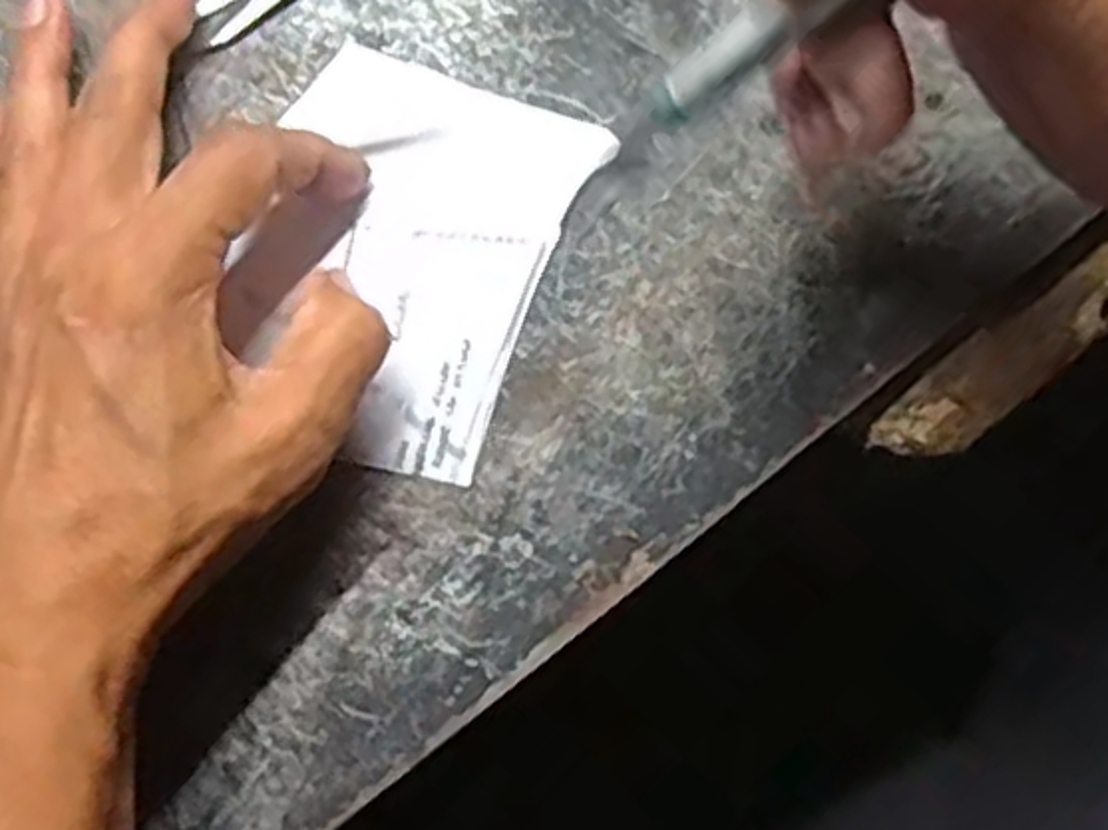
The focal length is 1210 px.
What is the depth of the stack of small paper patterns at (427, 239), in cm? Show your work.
Opposite edges: (513, 100), (355, 464)
Physical size: about 10.1 cm
Size in the image = sqrt((513 - 355)^2 + (464 - 100)^2) = 397 px
Depth = focal length * physical size / size in the image = 1210 * 10.1 / 397 = 30.8 cm
